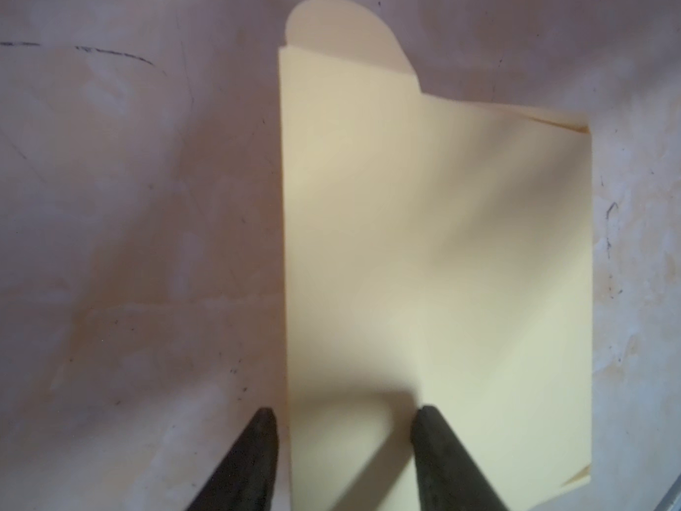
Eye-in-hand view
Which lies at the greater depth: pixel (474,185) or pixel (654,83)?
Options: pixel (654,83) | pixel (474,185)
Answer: pixel (654,83)
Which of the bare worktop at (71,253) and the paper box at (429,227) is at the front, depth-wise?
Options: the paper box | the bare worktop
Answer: the paper box
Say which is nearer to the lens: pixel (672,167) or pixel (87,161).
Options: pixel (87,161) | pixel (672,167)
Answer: pixel (87,161)
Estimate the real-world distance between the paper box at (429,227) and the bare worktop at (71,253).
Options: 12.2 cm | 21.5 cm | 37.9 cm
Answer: 12.2 cm
